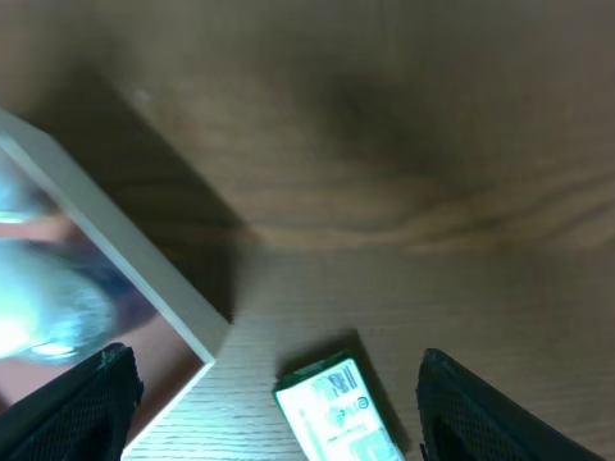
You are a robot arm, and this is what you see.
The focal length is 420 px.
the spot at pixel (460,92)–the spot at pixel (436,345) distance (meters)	0.179
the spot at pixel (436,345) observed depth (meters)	0.293
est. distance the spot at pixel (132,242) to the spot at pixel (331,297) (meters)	0.135
